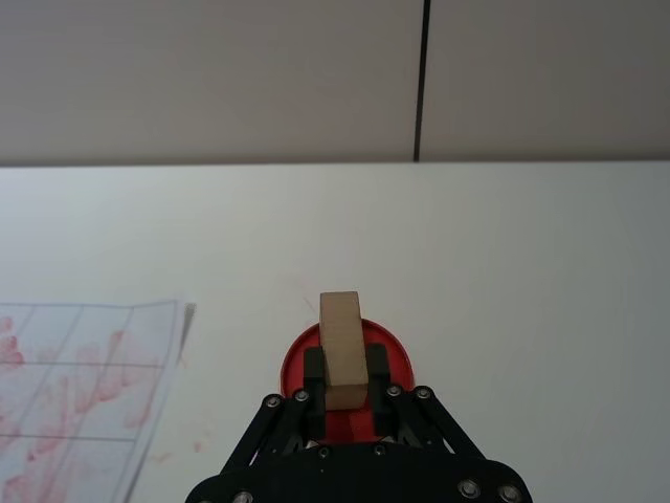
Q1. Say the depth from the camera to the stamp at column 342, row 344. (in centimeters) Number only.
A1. 17.3

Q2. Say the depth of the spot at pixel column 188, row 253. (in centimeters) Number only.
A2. 29.5

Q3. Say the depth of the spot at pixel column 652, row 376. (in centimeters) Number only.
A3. 22.4

